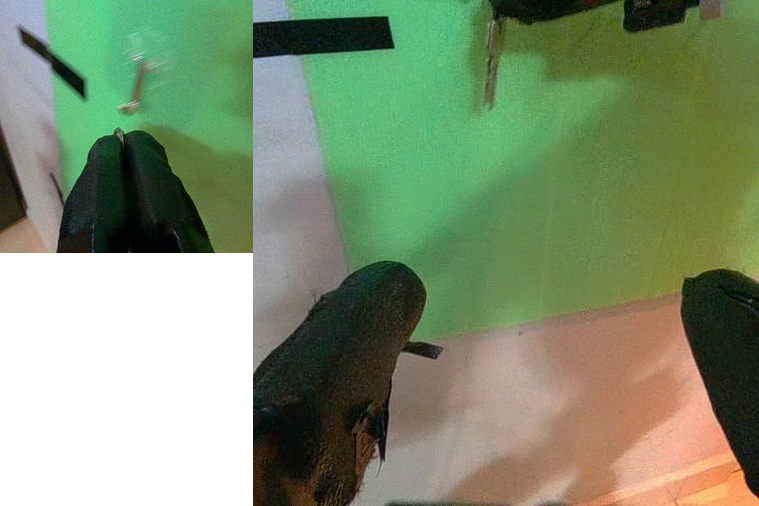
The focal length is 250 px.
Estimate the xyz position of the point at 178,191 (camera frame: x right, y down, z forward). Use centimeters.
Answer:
(1.4, 1.7, 6.7)

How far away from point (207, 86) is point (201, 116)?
0.013m

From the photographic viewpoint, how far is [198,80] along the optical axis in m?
0.092

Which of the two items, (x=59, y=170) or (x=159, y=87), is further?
(x=59, y=170)

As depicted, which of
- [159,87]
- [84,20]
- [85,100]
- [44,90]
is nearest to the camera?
[159,87]

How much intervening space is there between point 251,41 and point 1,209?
0.855m

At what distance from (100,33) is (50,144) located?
0.612 feet

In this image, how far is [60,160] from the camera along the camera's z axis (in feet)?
0.880

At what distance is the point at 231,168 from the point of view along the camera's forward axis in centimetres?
9.7

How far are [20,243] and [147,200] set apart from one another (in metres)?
0.910

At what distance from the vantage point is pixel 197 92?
94 millimetres

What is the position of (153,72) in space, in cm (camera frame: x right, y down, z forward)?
(1.1, -2.3, 10.5)

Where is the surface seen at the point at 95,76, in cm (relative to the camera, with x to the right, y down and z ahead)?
(-1.9, -2.9, 14.2)

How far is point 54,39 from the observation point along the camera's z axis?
16.7cm

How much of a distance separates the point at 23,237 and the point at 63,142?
0.739 meters

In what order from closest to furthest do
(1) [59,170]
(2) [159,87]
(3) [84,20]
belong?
(2) [159,87] → (3) [84,20] → (1) [59,170]

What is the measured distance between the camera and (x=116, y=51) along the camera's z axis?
0.117 metres

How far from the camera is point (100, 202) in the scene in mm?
61

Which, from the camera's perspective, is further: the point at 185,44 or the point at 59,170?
the point at 59,170

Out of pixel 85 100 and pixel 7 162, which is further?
pixel 7 162

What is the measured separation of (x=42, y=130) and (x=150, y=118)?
0.199m

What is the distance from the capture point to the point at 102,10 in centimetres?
11.5

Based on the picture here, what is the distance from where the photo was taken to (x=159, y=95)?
0.354ft
